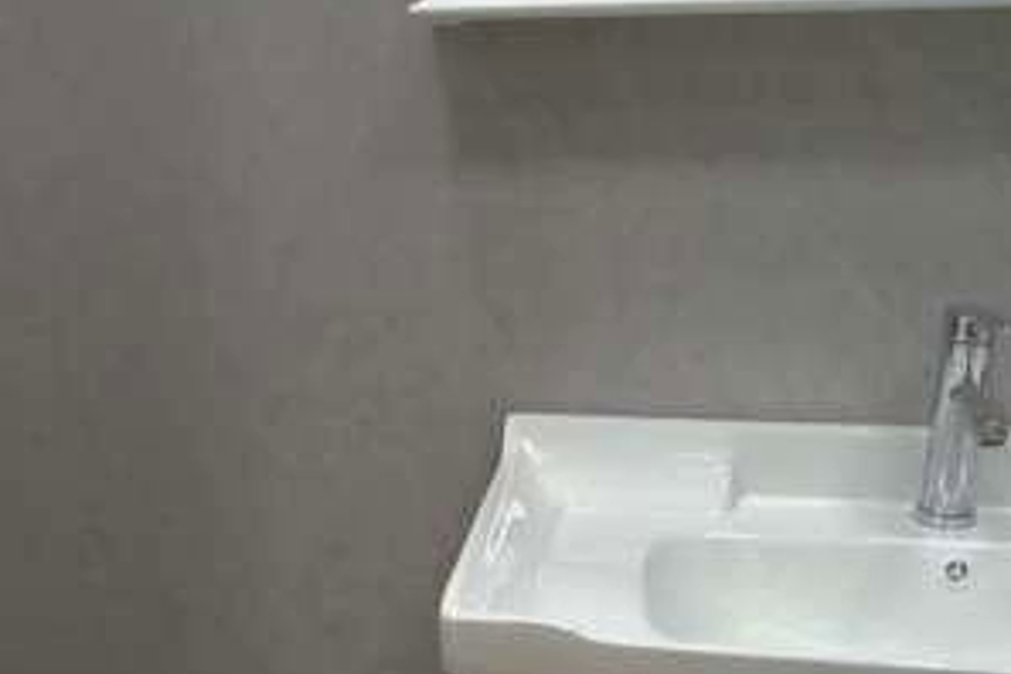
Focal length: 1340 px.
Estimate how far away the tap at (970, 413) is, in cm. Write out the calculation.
True size: about 19.0 cm
Edges: (955, 528), (984, 312)
Size in pixels = sqrt((984 - 955)^2 + (528 - 312)^2) = 218 px
Distance from the camera = focal length * true size / size in pixels = 1340 * 19.0 / 218 = 116.8 cm
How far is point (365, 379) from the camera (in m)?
1.315
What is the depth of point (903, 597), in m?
1.123
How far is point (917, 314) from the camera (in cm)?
119.1
